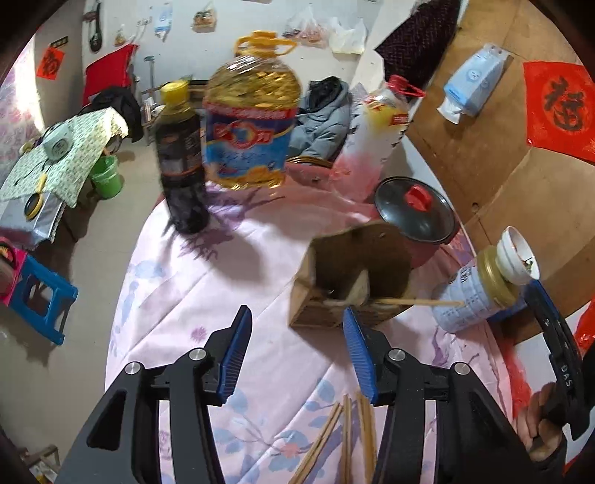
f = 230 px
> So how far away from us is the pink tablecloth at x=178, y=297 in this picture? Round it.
roughly 13 inches
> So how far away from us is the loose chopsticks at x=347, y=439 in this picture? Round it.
roughly 10 inches
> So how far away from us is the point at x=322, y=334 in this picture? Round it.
roughly 14 inches
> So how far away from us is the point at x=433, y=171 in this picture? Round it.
roughly 32 inches
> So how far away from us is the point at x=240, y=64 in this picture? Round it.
roughly 10 inches
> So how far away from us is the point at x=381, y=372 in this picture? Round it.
roughly 3 inches
